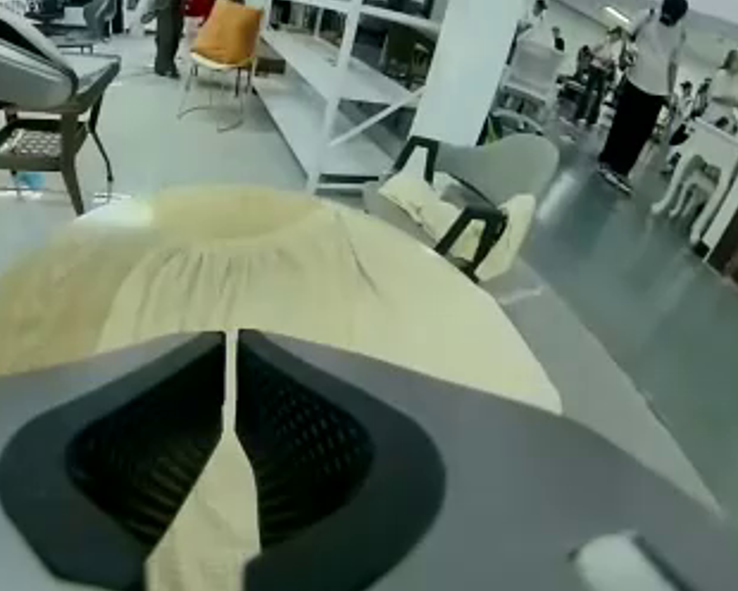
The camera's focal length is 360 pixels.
1. What distance separates pixel 210,20 from the camera, in metres?
About 1.89 m.
2. Where along the depth axis is pixel 382,168, counting from the camera, in metres?
2.11 m, roughly.
3. Could you estimate how far pixel 251,32 is from the camera, in metres?
The depth is 2.02 m.
4. When you look at this picture and think about how far things are from the camera, which would you say is nearer, pixel 384,270 or pixel 294,122?
Pixel 384,270, I think.
5. Estimate how far from the lens pixel 529,315 is. [metres]
Approximately 1.65 m.
6. So how far away from us is pixel 365,146 in this picture, in metres?
The depth is 2.28 m.
7. Length of the straight line joining pixel 384,270 and pixel 365,146, in metres?
About 2.02 m apart.
